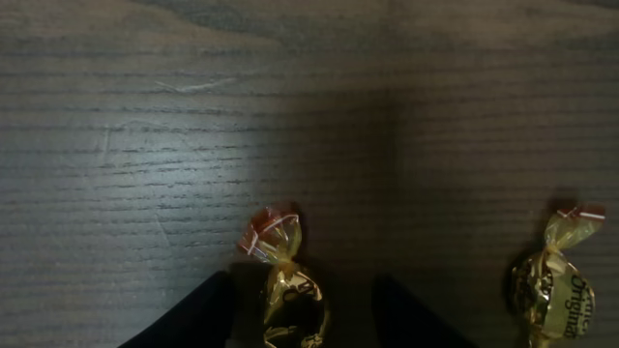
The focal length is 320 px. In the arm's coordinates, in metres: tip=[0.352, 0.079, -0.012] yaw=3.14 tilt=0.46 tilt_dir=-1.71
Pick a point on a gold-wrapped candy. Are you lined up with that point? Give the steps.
Gold-wrapped candy: at (288, 289)
Going straight down, the gripper lands at: (308, 274)
Offset right in the picture ~ -0.006 m
Offset up in the picture ~ 0.001 m
Picture right, in the arm's axes = (cos(yaw), sin(yaw)) = (cos(3.14), sin(3.14)) = (-1.000, 0.002)
Picture up, in the arm's axes = (-sin(yaw), cos(yaw)) = (-0.002, -1.000)
Move = offset right * picture right + offset up * picture up = -0.006 * (-1.000, 0.002) + 0.001 * (-0.002, -1.000) = (0.006, -0.001) m
New position = tip + move = (0.352, 0.079) + (0.006, -0.001) = (0.358, 0.078) m
Distance to move = sqrt(0.006**2 + (-0.001)**2) = 0.006 m
Lined up (within 0.02 m)? 0.006 < 0.02, so yes
